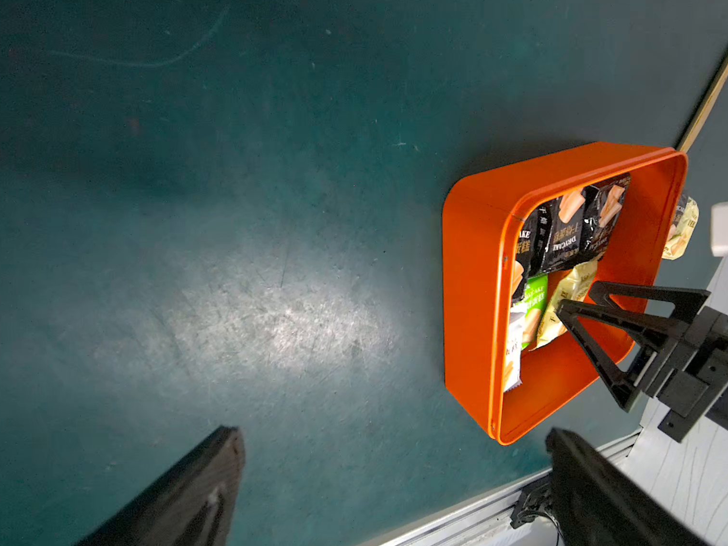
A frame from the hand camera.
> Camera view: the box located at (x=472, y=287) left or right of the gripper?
Right, judging by the image.
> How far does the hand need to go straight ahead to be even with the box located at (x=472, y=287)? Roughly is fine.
Roughly 0.11 metres ahead of the tips.
